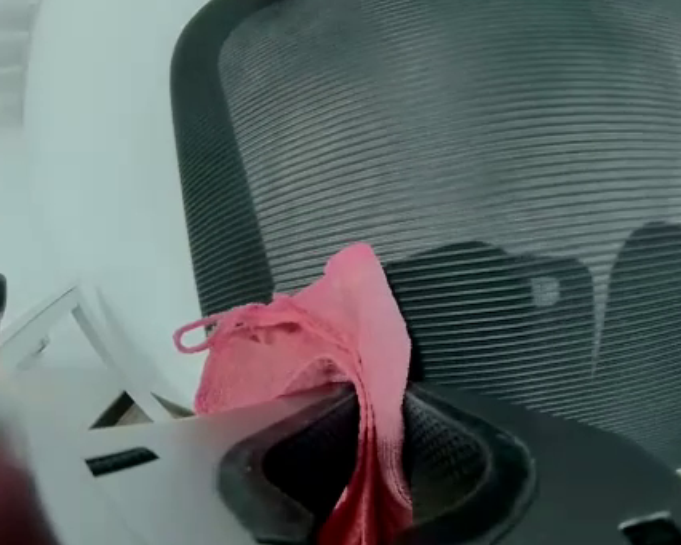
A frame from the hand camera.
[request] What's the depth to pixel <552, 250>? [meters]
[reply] 0.089 meters
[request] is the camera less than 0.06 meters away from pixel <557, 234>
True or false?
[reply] false
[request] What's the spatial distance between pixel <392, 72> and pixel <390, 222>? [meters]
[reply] 0.087 meters
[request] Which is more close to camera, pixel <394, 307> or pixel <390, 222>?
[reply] pixel <394, 307>
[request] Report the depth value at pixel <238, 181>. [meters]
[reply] 0.170 meters
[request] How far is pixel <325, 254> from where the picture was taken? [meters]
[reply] 0.146 meters
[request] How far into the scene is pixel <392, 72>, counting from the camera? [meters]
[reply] 0.109 meters
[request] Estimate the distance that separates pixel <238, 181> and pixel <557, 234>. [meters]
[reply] 0.203 meters
